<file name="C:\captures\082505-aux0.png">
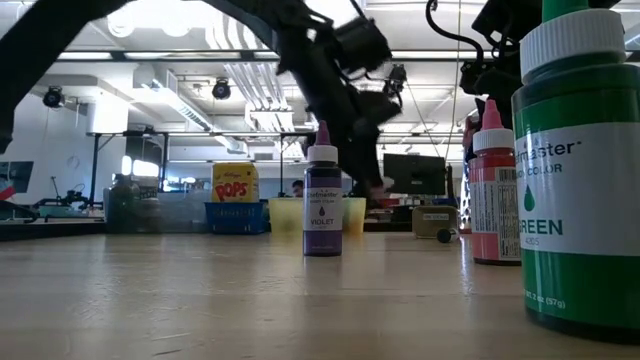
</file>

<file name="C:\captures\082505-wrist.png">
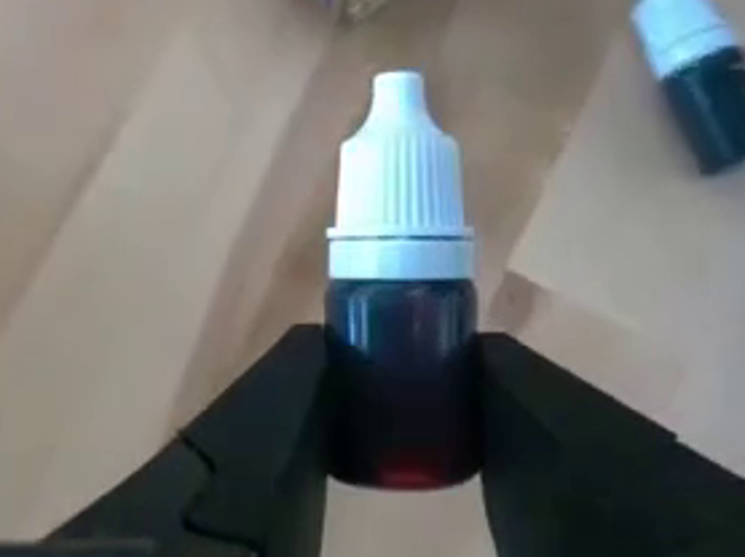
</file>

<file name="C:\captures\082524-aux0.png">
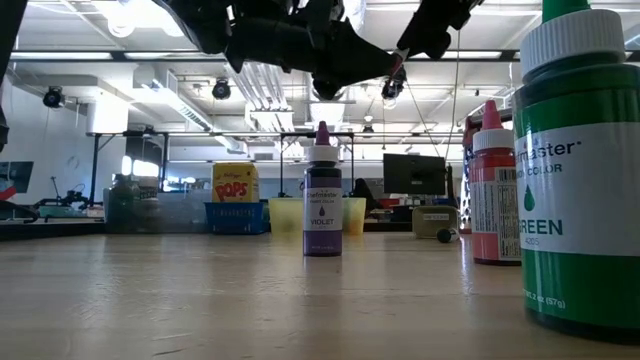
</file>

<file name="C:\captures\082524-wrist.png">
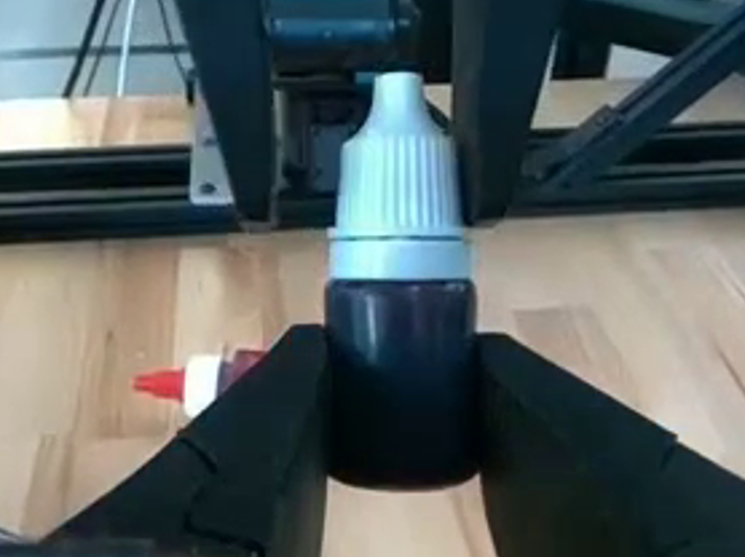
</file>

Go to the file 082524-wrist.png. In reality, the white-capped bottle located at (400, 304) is 1.6 cm wide.
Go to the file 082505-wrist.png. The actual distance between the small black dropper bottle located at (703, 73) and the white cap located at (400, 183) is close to 11.0 cm.
